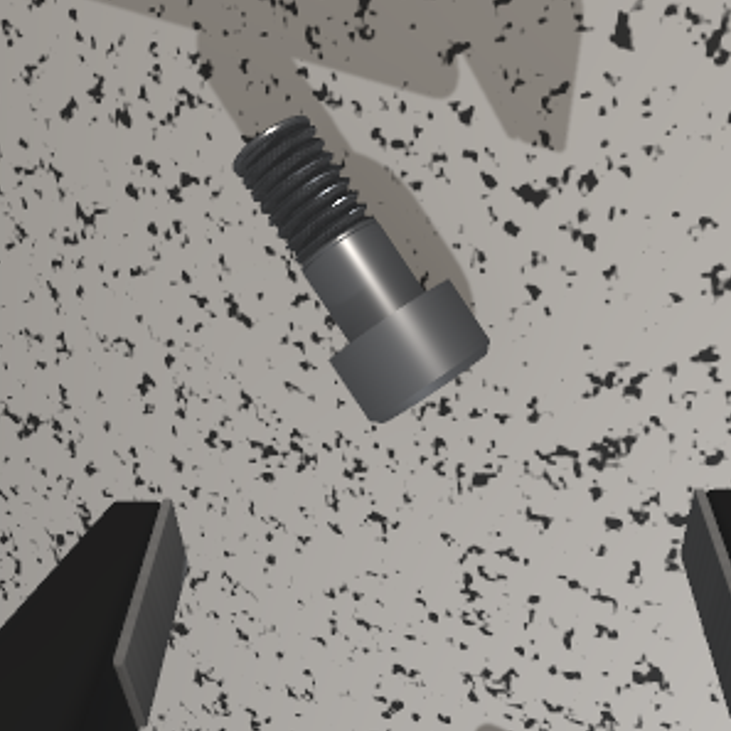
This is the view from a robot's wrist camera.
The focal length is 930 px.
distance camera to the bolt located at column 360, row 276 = 19 cm
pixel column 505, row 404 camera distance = 21 cm
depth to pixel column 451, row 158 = 20 cm
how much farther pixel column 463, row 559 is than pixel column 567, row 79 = 4 cm
